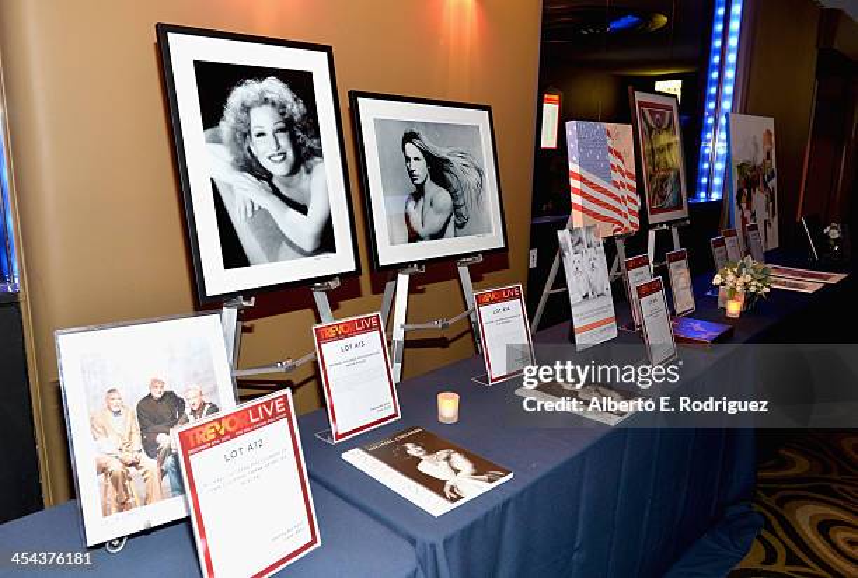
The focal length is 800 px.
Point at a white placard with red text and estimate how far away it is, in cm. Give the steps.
Pixel: (355, 375)
Endpoints: (348, 319), (362, 432)
Size in the image = sqrt((362 - 348)^2 + (432 - 319)^2) = 114 px
True size: about 27.7 cm
Depth = focal length * true size / size in the image = 800 * 27.7 / 114 = 194.4 cm
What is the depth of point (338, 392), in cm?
189.3
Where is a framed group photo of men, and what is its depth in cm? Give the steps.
Pixel: (138, 415)
Endpoints: (101, 542), (166, 320)
Size in the image = sqrt((166 - 101)^2 + (542 - 320)^2) = 231 px
True size: about 44.7 cm
Depth = focal length * true size / size in the image = 800 * 44.7 / 231 = 154.8 cm
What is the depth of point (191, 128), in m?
1.80
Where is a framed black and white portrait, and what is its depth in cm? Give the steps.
Pixel: (258, 159)
Endpoints: (227, 32), (286, 282)
Size in the image = sqrt((286 - 227)^2 + (282 - 32)^2) = 257 px
True size: about 61.7 cm
Depth = focal length * true size / size in the image = 800 * 61.7 / 257 = 192.1 cm
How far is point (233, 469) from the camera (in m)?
1.45
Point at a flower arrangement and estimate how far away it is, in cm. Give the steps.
Pixel: (745, 279)
Endpoints: (714, 278), (770, 282)
Size in the image = sqrt((770 - 714)^2 + (282 - 278)^2) = 56 px
True size: about 21.7 cm
Depth = focal length * true size / size in the image = 800 * 21.7 / 56 = 310.0 cm
